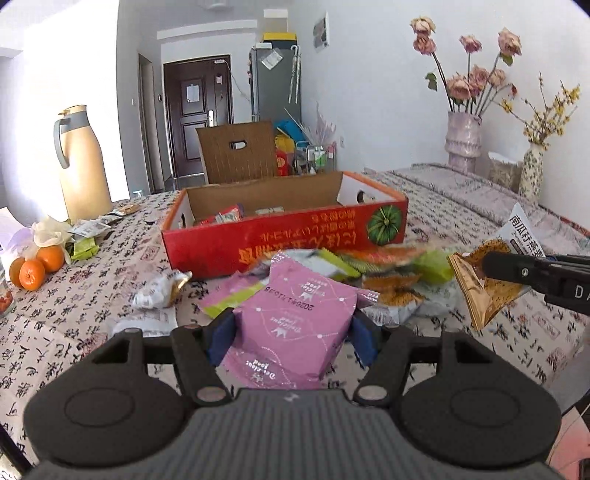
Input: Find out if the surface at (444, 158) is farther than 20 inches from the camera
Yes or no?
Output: Yes.
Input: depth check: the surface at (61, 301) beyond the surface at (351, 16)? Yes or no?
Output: No.
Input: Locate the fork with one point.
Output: Not in the image.
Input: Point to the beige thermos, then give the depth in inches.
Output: (83, 166), 21 inches
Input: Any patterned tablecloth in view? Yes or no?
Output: Yes.
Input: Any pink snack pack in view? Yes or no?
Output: Yes.
